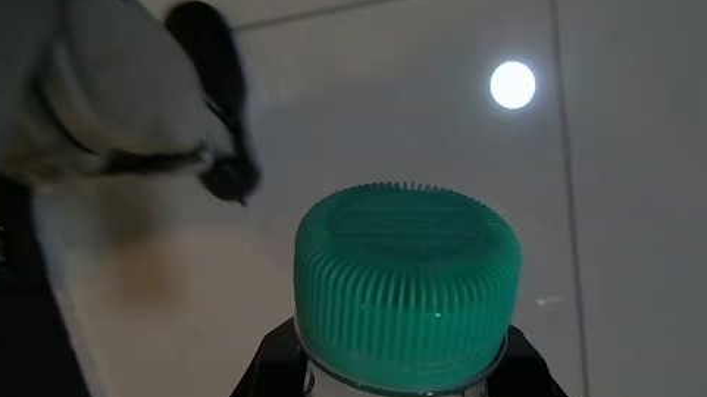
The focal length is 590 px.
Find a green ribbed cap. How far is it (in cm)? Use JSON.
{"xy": [404, 274], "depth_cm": 6.5}
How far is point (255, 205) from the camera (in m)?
0.62
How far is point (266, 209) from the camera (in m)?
0.62
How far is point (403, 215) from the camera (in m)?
0.07
